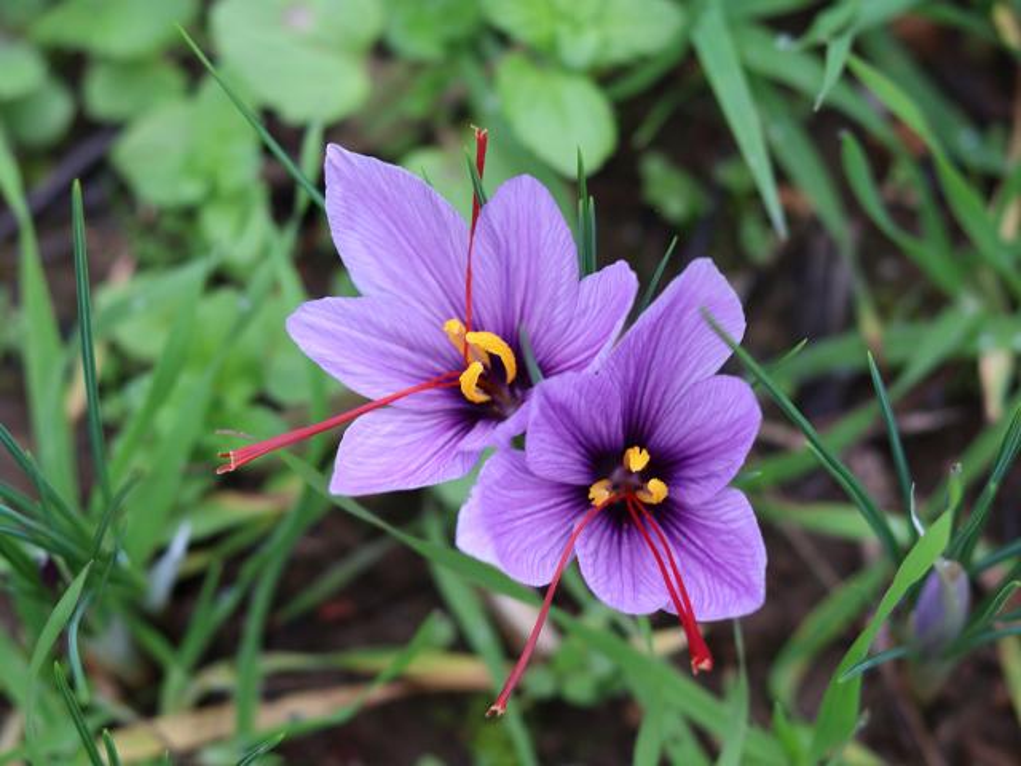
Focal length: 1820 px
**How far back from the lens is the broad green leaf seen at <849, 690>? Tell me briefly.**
The broad green leaf seen at <849, 690> appears at a camera distance of 0.217 meters.

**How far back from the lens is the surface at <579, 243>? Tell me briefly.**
The surface at <579, 243> appears at a camera distance of 0.210 meters.

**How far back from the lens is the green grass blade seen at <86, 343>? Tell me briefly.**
The green grass blade seen at <86, 343> appears at a camera distance of 0.215 meters.

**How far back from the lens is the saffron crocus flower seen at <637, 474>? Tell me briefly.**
The saffron crocus flower seen at <637, 474> appears at a camera distance of 0.215 meters.

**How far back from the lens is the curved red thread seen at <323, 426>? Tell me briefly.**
The curved red thread seen at <323, 426> appears at a camera distance of 0.203 meters.

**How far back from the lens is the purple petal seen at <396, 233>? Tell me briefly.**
The purple petal seen at <396, 233> appears at a camera distance of 0.208 meters.

